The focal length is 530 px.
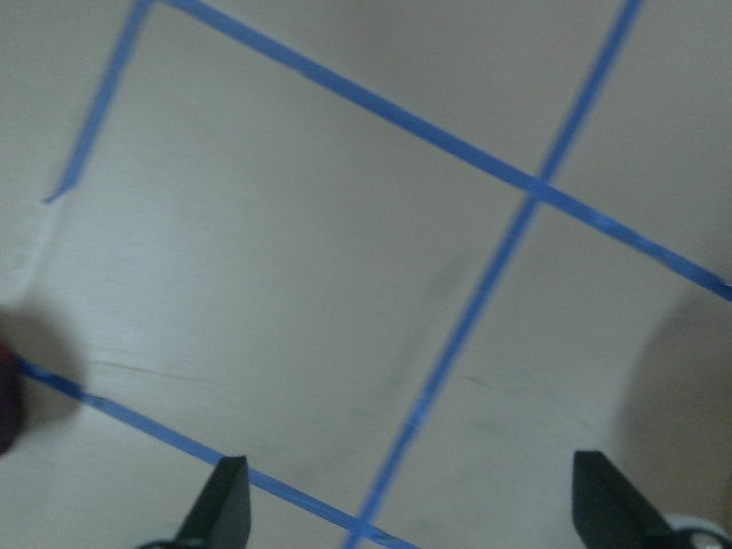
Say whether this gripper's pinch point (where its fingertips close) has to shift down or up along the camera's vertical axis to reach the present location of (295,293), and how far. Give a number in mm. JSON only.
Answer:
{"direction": "up", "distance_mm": 47}

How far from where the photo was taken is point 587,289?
1.047ft

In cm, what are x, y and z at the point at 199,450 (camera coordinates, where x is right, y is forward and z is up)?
(-10.8, 32.9, -11.2)

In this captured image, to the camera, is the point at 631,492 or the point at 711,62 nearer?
the point at 631,492

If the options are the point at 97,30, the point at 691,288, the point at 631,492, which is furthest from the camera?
the point at 691,288

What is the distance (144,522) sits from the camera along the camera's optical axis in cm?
33.6

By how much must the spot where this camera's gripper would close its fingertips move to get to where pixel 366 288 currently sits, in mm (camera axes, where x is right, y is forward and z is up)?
(-15, 156, 49)

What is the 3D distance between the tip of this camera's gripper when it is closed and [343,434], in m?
0.177

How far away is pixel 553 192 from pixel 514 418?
14.0cm

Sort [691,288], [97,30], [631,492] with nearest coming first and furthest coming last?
1. [631,492]
2. [97,30]
3. [691,288]

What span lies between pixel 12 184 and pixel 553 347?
334mm

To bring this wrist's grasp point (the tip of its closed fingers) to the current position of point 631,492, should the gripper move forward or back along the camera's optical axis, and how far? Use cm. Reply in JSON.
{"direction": "back", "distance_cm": 4.0}

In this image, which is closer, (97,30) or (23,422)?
(97,30)

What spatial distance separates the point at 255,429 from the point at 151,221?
0.461 ft

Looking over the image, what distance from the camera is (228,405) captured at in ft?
1.068

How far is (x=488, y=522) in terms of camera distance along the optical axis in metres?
0.339

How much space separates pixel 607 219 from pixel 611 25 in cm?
10.8

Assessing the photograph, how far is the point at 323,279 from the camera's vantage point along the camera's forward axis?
31.4cm

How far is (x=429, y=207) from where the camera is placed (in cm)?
31.0

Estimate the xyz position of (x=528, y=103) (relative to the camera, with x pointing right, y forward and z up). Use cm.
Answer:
(8.9, 30.2, 9.6)

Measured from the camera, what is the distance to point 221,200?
1.006 feet

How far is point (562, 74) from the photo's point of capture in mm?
298

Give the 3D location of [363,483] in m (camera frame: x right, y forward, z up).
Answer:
(-0.006, 0.334, -0.134)

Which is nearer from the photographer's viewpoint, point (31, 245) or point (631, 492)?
point (631, 492)

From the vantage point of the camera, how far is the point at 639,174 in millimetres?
310

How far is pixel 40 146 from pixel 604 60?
0.324m

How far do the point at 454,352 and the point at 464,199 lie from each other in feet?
0.305
